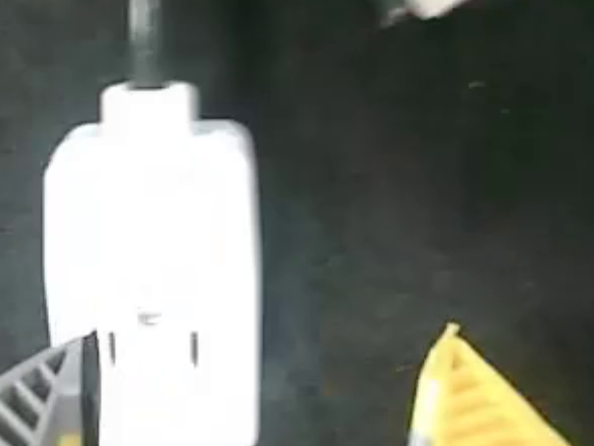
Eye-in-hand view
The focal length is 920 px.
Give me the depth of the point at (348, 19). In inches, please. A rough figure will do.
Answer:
Approximately 6 inches.
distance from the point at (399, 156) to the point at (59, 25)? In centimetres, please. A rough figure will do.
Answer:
Approximately 6 centimetres.
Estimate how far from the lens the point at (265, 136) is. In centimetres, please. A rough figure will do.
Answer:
Approximately 14 centimetres.
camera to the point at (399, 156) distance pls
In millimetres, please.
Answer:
Approximately 146 millimetres.
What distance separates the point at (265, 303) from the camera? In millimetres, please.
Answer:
Approximately 151 millimetres.
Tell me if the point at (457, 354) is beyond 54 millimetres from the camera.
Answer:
Yep.
